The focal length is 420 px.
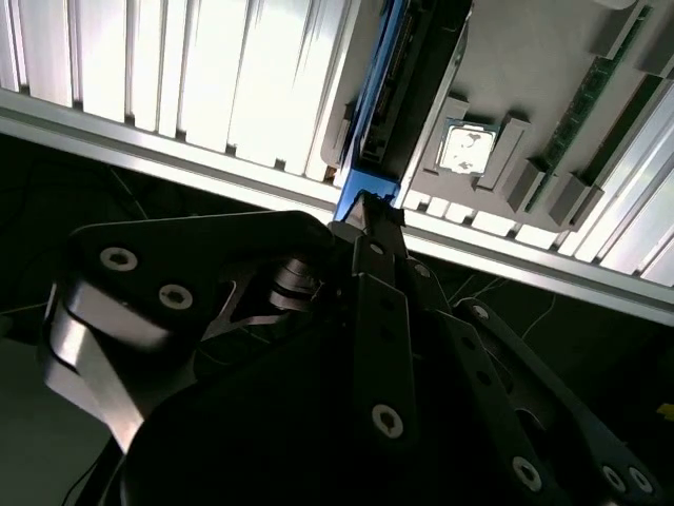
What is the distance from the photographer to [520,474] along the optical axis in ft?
0.215

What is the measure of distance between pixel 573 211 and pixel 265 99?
23.6 cm

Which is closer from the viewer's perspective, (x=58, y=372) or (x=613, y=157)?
(x=58, y=372)

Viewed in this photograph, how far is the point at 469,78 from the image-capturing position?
0.912 ft

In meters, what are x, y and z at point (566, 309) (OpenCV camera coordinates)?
(0.772, 0.196, 1.385)

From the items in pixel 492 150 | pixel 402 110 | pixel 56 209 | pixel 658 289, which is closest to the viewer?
pixel 402 110

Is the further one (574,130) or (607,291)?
(607,291)

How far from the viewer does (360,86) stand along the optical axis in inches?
11.25

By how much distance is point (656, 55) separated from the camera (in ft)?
0.841

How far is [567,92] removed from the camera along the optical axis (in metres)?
0.278

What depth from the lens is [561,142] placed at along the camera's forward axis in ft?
0.913

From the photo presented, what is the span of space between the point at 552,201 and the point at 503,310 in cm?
119.8

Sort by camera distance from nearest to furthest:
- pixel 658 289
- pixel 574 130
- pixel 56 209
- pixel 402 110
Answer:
pixel 402 110 < pixel 574 130 < pixel 658 289 < pixel 56 209

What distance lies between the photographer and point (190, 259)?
8.1 cm

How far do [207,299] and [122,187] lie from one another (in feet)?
4.330

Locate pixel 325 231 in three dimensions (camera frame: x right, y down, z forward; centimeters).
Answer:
(-0.3, -0.5, 11.7)

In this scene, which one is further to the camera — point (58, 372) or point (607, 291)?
point (607, 291)

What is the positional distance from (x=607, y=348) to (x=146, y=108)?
1616 millimetres

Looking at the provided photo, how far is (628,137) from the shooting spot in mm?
281

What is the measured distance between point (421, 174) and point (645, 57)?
0.156m

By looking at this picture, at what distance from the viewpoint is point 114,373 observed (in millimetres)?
68

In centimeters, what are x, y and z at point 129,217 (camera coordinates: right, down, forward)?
(-63.6, -10.2, 127.8)

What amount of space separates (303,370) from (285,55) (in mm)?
260
